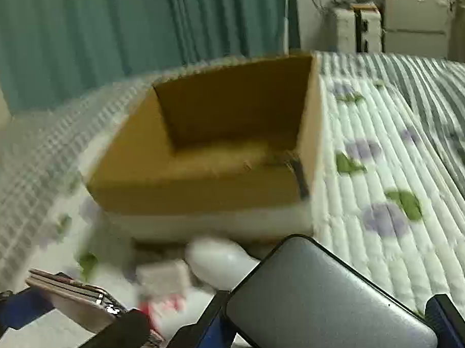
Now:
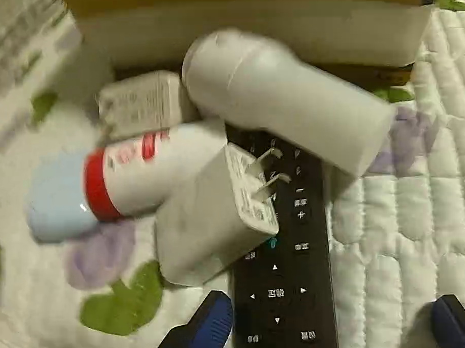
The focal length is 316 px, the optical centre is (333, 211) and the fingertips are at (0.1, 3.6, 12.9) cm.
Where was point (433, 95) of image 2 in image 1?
[329, 249]
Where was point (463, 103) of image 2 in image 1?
[345, 254]
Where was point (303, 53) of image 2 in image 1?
[248, 239]
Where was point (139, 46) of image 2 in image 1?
[152, 235]
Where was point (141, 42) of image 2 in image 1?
[151, 231]
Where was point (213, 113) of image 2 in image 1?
[206, 282]
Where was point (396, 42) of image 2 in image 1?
[292, 223]
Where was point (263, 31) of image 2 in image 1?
[222, 231]
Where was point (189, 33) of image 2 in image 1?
[179, 230]
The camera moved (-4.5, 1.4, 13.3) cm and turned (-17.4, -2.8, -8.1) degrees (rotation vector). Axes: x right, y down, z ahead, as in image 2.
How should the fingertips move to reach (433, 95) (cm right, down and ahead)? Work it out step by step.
Match in image 1: (329, 249)
Lens distortion: too large to triangulate
Depth ≈ 15.7 cm
Right of the camera ≈ 5.4 cm
Down from the camera ≈ -6.3 cm
From the fingertips = (right, down, depth) − fingertips = (5.4, -6.3, 15.7) − (0.1, 3.6, 12.9) = (5.3, -9.9, 2.8) cm
If I closed now, would that point be between the fingertips? no
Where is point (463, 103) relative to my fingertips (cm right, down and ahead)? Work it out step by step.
Match in image 1: (345, 254)
Lens distortion: too large to triangulate
Depth ≈ 15.0 cm
Right of the camera ≈ 6.9 cm
Down from the camera ≈ -5.8 cm
From the fingertips = (right, down, depth) − fingertips = (6.9, -5.8, 15.0) − (0.1, 3.6, 12.9) = (6.8, -9.4, 2.1) cm
If I closed now, would that point be between the fingertips? no
